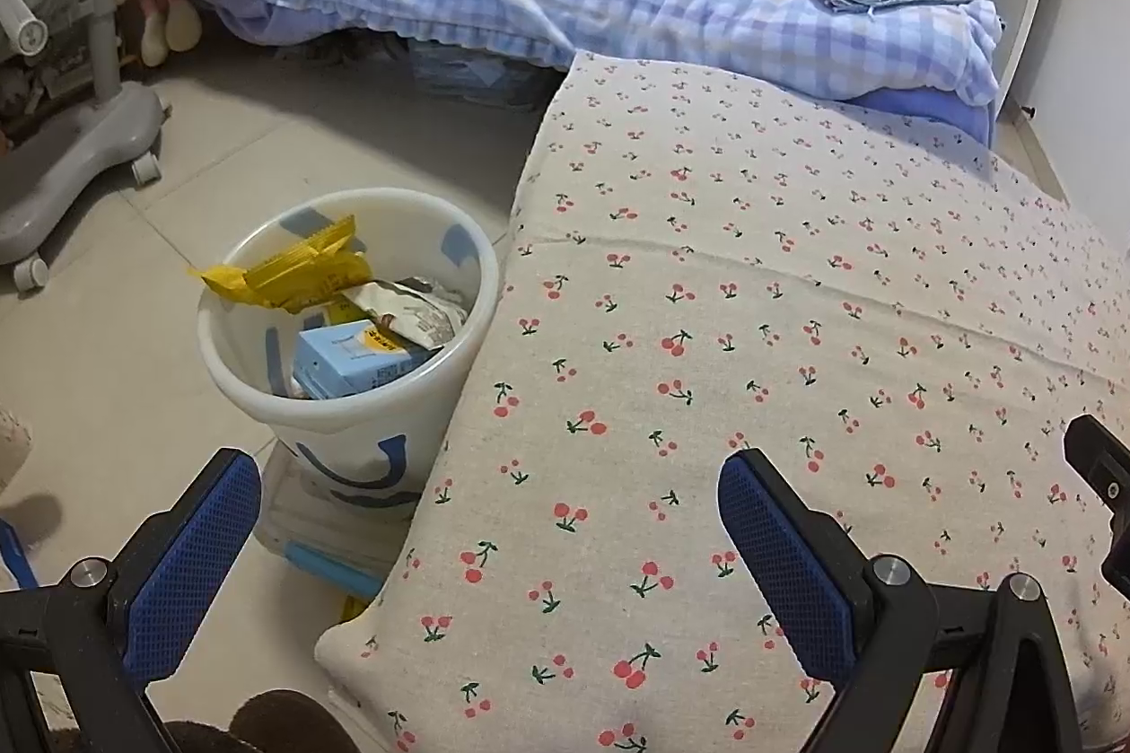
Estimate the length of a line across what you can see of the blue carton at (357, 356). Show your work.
Real size ~ 7.6 cm
Opposite edges: (293, 368), (416, 347)
Apparent size = sqrt((416 - 293)**2 + (368 - 347)**2) = 125 px
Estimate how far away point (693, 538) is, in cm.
19.9
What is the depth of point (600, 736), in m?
0.146
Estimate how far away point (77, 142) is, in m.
0.820
